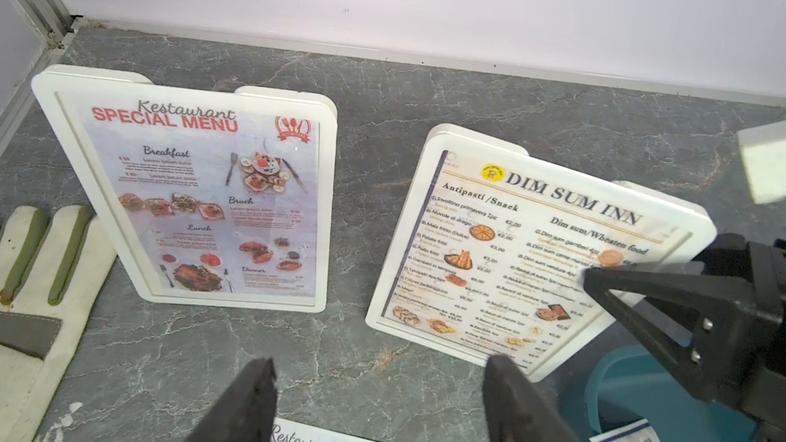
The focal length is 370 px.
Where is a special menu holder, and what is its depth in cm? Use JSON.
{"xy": [206, 171], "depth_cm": 24.3}
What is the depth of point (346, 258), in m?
0.390
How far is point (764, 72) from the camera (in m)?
0.597
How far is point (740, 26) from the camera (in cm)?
53.5
